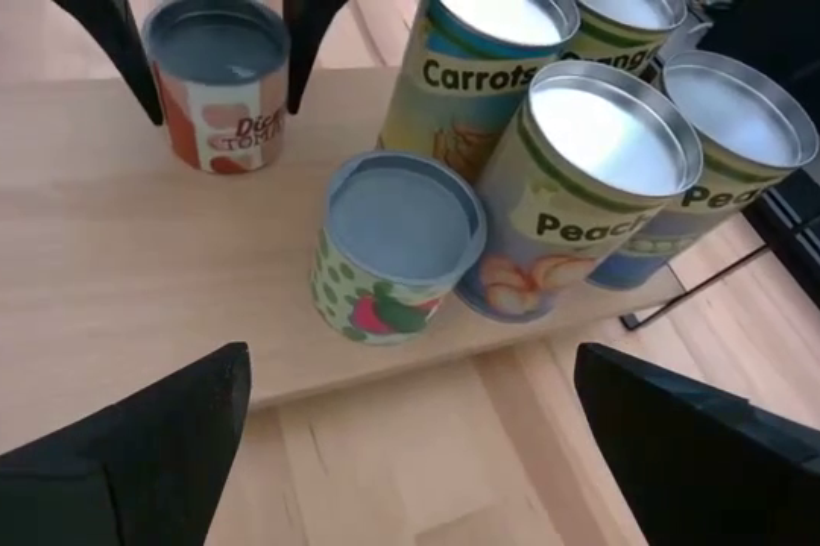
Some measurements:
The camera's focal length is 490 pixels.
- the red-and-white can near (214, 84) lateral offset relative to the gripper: Left: 78 millimetres.
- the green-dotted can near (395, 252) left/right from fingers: Left: 4 millimetres.
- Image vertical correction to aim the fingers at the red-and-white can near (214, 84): Up.
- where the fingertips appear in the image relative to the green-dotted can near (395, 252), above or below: Below.
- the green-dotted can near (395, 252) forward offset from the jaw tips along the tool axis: 79 millimetres.
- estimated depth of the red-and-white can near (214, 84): 203 millimetres.
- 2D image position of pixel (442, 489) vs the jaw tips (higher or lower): Lower.
